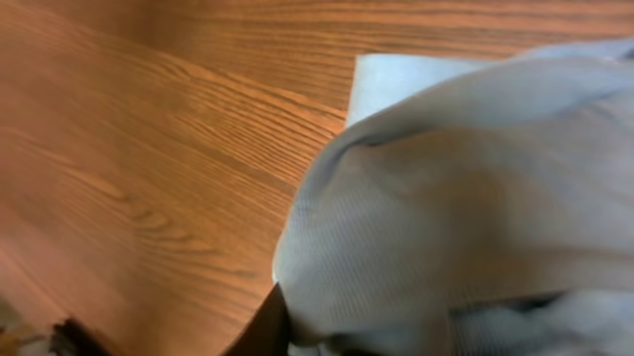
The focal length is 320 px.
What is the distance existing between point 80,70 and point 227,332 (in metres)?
0.347

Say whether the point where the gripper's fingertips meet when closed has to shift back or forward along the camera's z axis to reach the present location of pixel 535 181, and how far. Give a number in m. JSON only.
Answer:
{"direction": "forward", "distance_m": 0.097}

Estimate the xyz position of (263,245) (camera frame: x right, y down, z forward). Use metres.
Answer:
(-0.046, 0.063, 0.291)

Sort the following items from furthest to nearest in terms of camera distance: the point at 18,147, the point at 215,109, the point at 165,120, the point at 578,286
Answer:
the point at 18,147 > the point at 165,120 > the point at 215,109 > the point at 578,286

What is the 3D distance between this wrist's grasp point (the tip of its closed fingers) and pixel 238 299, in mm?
238

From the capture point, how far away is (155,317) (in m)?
0.354

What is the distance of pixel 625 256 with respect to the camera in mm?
182

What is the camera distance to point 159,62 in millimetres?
327

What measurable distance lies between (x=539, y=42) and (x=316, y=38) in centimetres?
15.3

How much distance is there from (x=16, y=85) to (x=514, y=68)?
58.5cm

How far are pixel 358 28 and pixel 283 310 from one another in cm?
22.6

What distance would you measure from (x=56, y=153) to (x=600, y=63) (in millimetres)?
543

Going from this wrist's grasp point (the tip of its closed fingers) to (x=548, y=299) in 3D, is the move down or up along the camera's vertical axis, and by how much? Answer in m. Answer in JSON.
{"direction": "down", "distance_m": 0.036}

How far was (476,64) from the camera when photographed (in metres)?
0.212

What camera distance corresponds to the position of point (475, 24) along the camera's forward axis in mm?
212

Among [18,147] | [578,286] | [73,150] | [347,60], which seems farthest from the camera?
[18,147]

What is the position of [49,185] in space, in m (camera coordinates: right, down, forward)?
(-0.349, 0.012, 0.419)

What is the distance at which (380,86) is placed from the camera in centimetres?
23.7

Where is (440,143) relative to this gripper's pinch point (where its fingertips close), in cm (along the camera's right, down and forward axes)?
(7.8, -5.5, 10.4)

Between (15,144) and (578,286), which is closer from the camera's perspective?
(578,286)

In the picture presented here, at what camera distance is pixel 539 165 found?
0.630 feet

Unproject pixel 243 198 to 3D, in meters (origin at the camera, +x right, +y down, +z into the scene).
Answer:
(-0.065, 0.020, 0.296)

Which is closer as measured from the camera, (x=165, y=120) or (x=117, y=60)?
(x=165, y=120)

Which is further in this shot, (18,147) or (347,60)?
(18,147)

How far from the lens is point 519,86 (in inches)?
7.42

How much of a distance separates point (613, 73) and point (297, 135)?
0.671 feet

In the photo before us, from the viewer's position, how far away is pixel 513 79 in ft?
0.618
